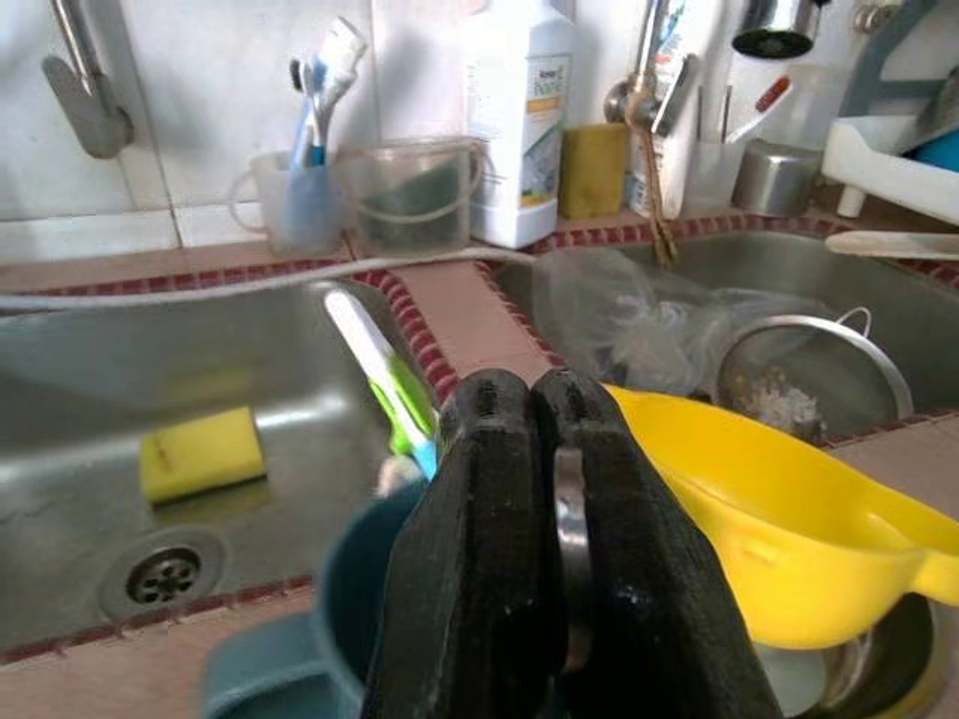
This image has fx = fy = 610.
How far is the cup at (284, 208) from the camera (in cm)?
50.8
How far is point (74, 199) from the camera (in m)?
0.502
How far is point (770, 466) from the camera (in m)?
0.252
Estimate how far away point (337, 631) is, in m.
0.130
